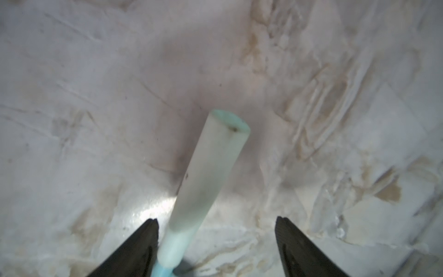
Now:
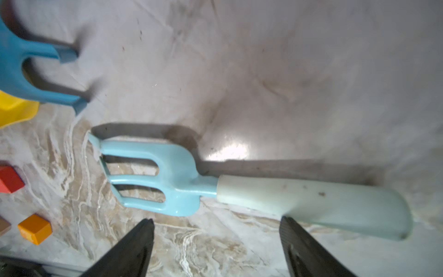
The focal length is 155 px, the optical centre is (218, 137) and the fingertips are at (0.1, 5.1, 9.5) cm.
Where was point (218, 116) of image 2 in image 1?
[121, 199]
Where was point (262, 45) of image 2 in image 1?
[139, 138]
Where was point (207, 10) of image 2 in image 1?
[87, 121]
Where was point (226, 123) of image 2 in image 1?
[130, 203]
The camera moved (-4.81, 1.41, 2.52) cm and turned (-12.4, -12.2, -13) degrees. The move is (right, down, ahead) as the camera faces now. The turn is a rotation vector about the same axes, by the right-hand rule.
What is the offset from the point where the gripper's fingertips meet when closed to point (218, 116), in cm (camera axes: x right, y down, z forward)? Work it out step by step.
In image 1: (121, 199)
Lens distortion: small
Without the rotation = (121, 199) rotated by (12.4, 12.2, 13) degrees = (159, 142)
Shift in x = 159 - 218 = -59 px
Pixels from centre = 159 - 218 = -59 px
Depth = (focal length * move right - pixels from centre * move ahead) / shift = (155 * (-4.81) - (-59) * 2.52) / (-59) = (-745.55 - (-148.68)) / (-59) = -596.87 / (-59) = 10.1 cm
Right of the camera = (x - centre x) * depth / focal length = (218 - 218) * 10.1 / 155 = 0.0 cm
Down from the camera = (y - centre y) * depth / focal length = (116 - 137) * 10.1 / 155 = -1.4 cm
Offset = (right, down, depth) - fingertips = (0.0, -1.4, 10.1) - (0.1, 5.1, 9.5) = (-0.1, -6.5, 0.6) cm
If I closed now, would that point be between the fingertips? no
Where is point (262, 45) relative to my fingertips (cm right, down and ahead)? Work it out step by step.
In image 1: (139, 138)
Lens distortion: small
Without the rotation = (139, 138) rotated by (12.4, 12.2, 13) degrees = (180, 92)
Shift in x = 180 - 262 = -82 px
Pixels from centre = 180 - 218 = -38 px
Depth = (focal length * move right - pixels from centre * move ahead) / shift = (155 * (-4.81) - (-38) * 2.52) / (-82) = (-745.55 - (-95.76)) / (-82) = -649.79 / (-82) = 7.9 cm
Right of the camera ≈ 2.3 cm
Down from the camera ≈ -4.4 cm
Offset = (right, down, depth) - fingertips = (2.3, -4.4, 7.9) - (0.1, 5.1, 9.5) = (2.2, -9.5, -1.6) cm
If I closed now, would that point be between the fingertips? no
